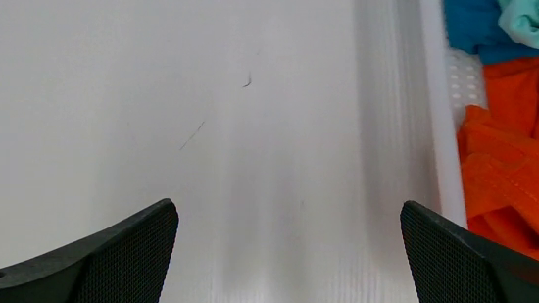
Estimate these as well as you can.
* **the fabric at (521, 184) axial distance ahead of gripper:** 4.1 cm
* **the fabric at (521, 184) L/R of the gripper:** right
